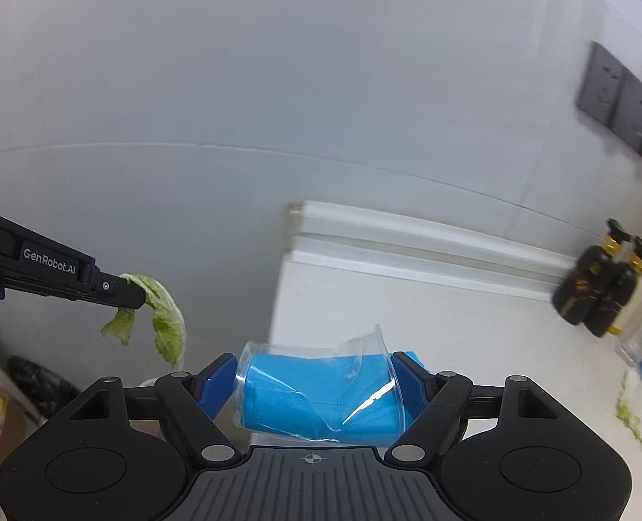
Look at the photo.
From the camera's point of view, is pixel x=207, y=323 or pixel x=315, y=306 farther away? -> pixel x=207, y=323
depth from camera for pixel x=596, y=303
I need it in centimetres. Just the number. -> 35.2
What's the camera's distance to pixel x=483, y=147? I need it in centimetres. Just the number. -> 30.1
